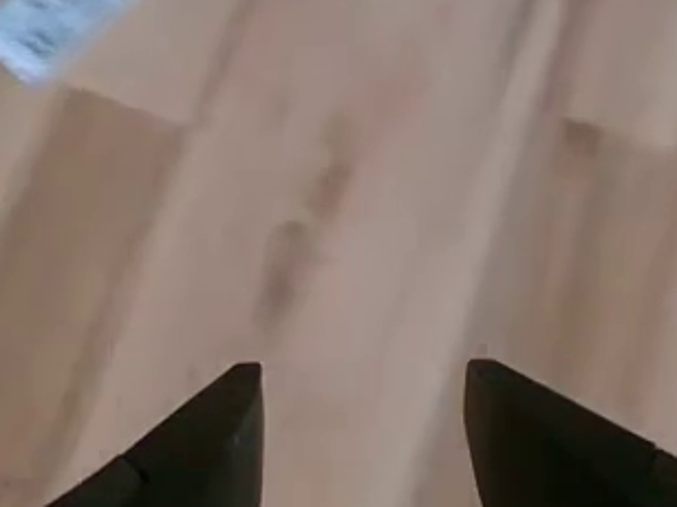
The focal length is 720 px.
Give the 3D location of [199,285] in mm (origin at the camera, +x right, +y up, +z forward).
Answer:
(-38, -9, 194)

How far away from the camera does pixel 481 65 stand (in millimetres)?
217

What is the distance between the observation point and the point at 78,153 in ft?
0.66

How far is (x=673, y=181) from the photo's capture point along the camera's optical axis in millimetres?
211

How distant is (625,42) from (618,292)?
7.8 centimetres

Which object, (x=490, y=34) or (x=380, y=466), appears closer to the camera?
(x=380, y=466)

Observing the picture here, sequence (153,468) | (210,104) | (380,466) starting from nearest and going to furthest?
(153,468) → (380,466) → (210,104)

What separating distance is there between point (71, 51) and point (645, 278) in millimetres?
178

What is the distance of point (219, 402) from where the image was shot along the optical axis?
8.8cm

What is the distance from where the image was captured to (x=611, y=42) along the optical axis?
22.1 centimetres

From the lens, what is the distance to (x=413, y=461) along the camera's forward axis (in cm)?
18.6

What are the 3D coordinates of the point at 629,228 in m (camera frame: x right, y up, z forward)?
(0.083, 0.007, 0.207)

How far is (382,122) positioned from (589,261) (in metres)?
0.07

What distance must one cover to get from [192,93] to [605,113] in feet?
0.40

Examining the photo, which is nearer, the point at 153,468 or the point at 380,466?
the point at 153,468

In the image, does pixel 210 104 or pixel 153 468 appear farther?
pixel 210 104

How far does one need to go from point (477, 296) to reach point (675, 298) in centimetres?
5.6

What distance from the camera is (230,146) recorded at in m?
0.20

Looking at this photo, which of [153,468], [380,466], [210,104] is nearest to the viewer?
[153,468]

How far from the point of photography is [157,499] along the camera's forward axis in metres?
0.06

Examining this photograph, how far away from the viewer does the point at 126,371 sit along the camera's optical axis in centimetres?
18.7

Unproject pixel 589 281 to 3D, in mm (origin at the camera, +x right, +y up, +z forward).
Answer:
(70, -8, 202)
